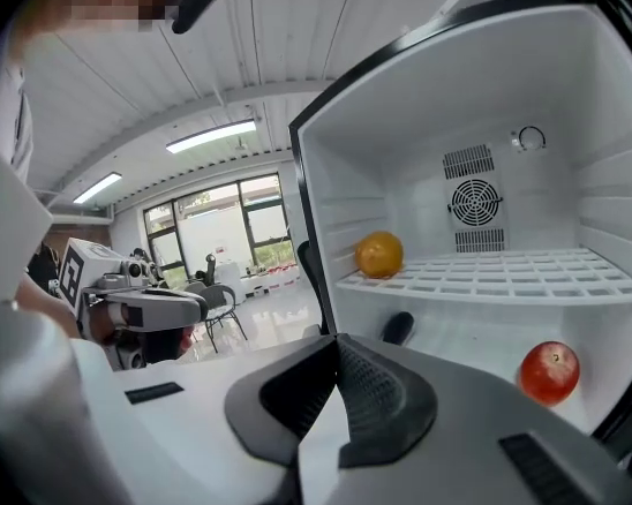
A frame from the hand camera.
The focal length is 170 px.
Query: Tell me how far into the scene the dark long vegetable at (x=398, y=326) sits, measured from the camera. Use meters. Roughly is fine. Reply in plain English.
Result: The z-distance from the camera to the dark long vegetable at (x=398, y=326) is 0.3 m.
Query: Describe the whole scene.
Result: A gripper with dark jaws is in front of an open white refrigerator holding a round orange fruit on a shelf and a round red item below it. To the left, another gripper with a black and white marker is visible in a bright room. A chair and large windows are in the background.
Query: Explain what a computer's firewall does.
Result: A firewall monitors network traffic and blocks connections that its rules don't allow.
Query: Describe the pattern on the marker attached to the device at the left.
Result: It has a black and white pattern of squares, like a printed code.
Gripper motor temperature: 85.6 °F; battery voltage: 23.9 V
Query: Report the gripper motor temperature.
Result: The gripper motor temperature is 85.6 °F.
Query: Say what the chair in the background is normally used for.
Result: Sitting on.
